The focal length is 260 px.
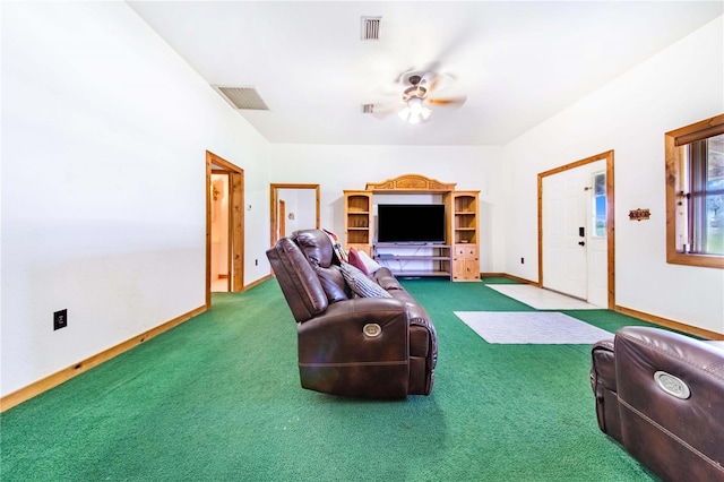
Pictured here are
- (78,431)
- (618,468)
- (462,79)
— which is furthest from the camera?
(462,79)

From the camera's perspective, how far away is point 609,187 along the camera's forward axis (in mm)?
3131

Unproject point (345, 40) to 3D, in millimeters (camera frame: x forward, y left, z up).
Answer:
(2334, 149, 1825)

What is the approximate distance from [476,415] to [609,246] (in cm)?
313

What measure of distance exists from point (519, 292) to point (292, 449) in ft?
13.1

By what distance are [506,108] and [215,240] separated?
5.52 meters

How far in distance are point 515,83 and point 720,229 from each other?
2.34m

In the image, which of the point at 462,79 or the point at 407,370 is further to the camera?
the point at 462,79

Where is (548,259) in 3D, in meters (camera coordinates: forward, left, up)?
(4.22, -3.06, -0.31)

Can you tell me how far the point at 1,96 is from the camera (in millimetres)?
1361

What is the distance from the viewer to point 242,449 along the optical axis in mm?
1140

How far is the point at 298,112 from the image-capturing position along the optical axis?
12.5 feet

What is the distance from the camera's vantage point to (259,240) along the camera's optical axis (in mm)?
4742

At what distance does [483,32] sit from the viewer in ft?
7.33

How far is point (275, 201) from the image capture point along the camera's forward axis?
210 inches

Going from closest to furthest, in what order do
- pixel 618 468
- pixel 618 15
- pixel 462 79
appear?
pixel 618 468
pixel 618 15
pixel 462 79

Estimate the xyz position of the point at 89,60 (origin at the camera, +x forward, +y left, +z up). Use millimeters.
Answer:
(1794, 1901, 1260)

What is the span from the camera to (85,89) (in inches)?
69.6

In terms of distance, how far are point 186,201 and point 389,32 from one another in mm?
2603

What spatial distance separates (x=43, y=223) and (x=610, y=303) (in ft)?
17.3

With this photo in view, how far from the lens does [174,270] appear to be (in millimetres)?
2598

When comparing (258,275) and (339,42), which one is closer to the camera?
(339,42)

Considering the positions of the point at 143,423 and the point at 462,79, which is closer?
the point at 143,423
